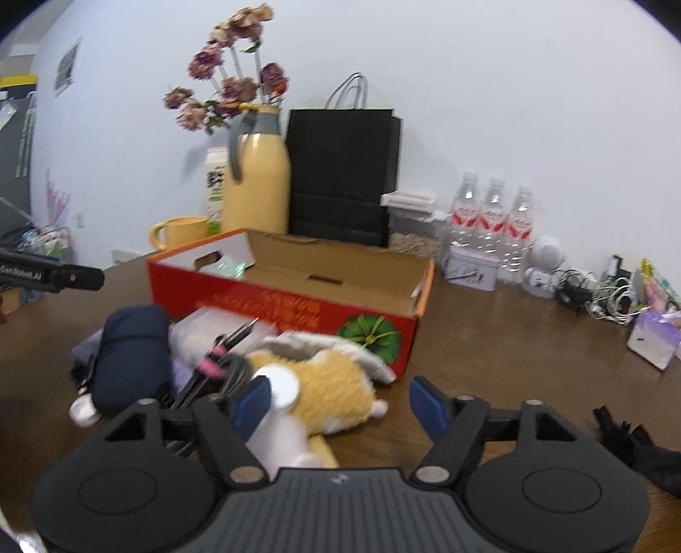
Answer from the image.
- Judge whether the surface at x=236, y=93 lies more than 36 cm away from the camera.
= yep
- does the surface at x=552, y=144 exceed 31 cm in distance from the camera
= yep
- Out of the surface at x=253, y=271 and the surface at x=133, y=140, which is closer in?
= surface at x=253, y=271
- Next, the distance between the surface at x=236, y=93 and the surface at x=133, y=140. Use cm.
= 75.5
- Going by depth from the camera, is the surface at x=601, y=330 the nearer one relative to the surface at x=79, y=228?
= yep
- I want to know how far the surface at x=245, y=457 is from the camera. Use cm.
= 6.2
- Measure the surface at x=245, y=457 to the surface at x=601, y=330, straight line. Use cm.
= 64.7
